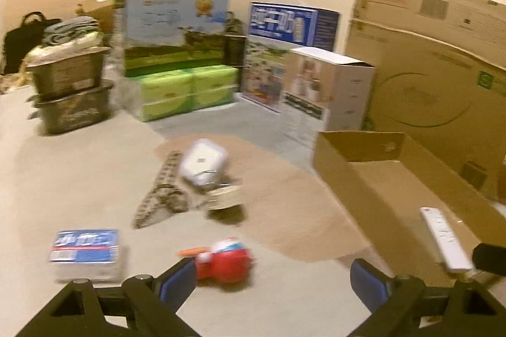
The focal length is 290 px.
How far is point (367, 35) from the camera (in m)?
0.510
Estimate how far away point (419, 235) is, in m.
0.377
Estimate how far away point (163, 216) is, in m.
0.349
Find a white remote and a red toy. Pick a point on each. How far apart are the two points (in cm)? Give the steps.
White remote: at (457, 262), depth ≈ 31.6 cm
Red toy: at (225, 262), depth ≈ 26.1 cm
Offset across the image ≈ 29.1 cm
Depth offset = 31.6 - 26.1 = 5.5 cm
Straight-line distance = sqrt(offset across the image^2 + depth offset^2) = sqrt(29.1^2 + 5.5^2) = 29.6 cm
